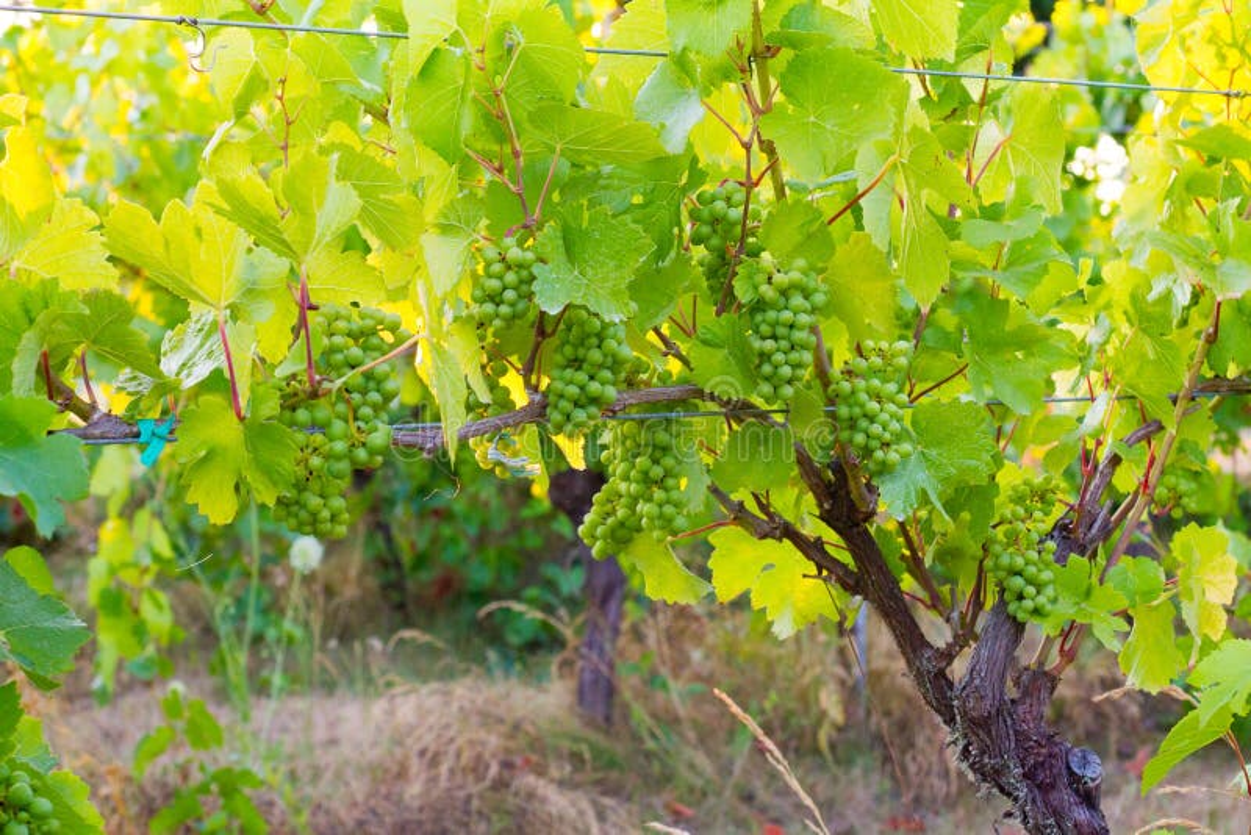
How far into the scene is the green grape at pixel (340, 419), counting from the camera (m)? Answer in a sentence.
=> The estimated depth of the green grape at pixel (340, 419) from the camera is 1.395 m.
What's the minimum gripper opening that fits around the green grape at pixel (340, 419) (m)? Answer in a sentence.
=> To grasp the green grape at pixel (340, 419), the gripper must open about 0.083 m.
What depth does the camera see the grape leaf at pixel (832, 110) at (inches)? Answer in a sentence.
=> The estimated depth of the grape leaf at pixel (832, 110) from the camera is 54.7 in.
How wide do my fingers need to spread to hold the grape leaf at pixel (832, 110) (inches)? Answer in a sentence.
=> Edge to edge, the grape leaf at pixel (832, 110) spans 4.0 in.
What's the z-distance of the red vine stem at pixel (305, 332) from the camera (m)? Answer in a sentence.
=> From the lens, the red vine stem at pixel (305, 332) is about 1.357 m away.
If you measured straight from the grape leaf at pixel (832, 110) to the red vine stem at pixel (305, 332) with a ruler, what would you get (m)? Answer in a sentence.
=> Going straight from the grape leaf at pixel (832, 110) to the red vine stem at pixel (305, 332) covers 0.422 m.
